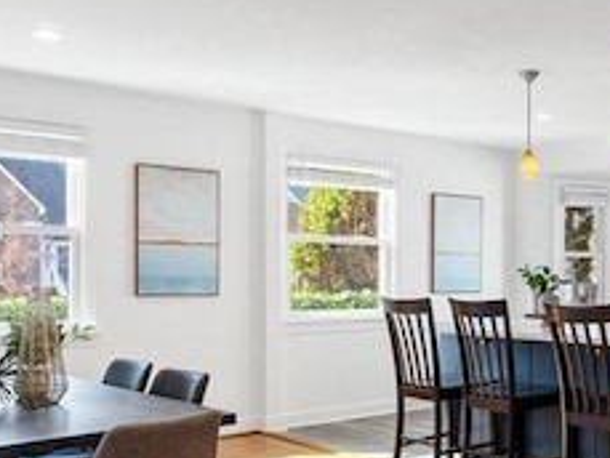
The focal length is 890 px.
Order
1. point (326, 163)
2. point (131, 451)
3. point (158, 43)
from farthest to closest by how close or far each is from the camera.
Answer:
point (326, 163) → point (158, 43) → point (131, 451)

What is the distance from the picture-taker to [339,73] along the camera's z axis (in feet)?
18.2

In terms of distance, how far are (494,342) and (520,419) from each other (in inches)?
17.5

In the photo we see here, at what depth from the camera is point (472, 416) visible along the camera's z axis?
5029 mm

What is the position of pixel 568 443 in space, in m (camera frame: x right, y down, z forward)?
(1.20, 0.98, 3.86)

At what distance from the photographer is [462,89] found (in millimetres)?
5829

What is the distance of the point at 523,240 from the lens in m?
8.25

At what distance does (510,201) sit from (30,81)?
431 centimetres

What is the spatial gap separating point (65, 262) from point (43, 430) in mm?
3379

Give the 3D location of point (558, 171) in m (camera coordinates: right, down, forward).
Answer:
(2.35, -0.54, 8.08)

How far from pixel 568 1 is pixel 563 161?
421cm

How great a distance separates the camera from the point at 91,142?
6.16 meters

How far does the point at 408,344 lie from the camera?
476cm

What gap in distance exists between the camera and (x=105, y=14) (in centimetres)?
451

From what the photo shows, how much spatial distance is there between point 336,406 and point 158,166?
2.32 meters

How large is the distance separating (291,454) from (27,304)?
117 inches

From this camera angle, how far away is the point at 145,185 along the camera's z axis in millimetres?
6328

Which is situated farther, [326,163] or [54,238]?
[326,163]

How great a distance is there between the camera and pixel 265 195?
6.79 metres

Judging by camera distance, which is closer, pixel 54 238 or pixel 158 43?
pixel 158 43

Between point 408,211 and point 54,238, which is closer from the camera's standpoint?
point 54,238

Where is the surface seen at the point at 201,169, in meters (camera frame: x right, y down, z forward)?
(-0.69, -0.40, 6.59)

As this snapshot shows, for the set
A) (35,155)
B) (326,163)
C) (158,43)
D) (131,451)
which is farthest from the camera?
(326,163)
